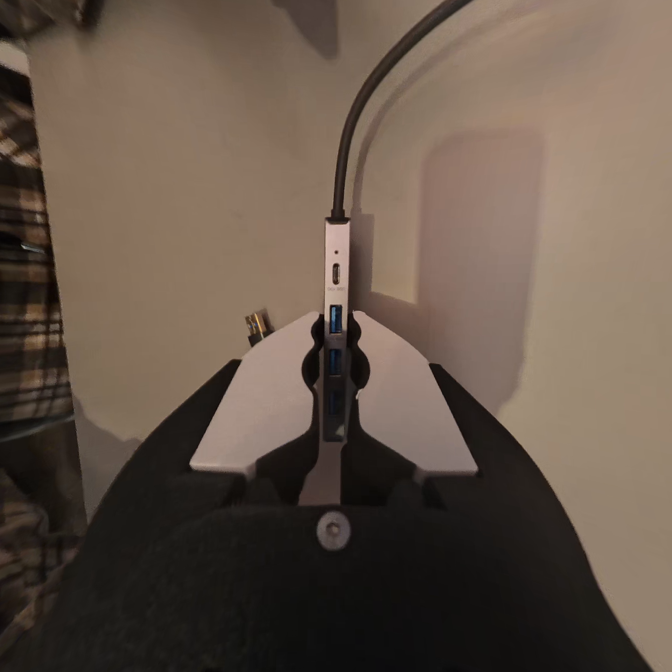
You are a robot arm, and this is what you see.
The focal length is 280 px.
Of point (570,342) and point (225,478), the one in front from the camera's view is point (225,478).
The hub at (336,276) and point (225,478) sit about 0.086 meters from each other.
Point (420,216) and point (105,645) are 0.159 meters apart.
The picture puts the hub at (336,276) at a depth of 0.122 meters.
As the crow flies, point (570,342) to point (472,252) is 0.057 meters.
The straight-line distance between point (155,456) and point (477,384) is 0.134 meters.
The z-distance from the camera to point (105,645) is 0.037 meters.
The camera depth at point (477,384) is 0.140 meters.
